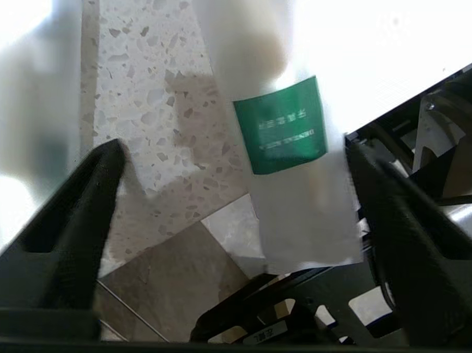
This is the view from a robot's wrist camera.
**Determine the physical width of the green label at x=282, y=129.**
roughly 2.8cm

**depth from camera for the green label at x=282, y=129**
roughly 11.2cm

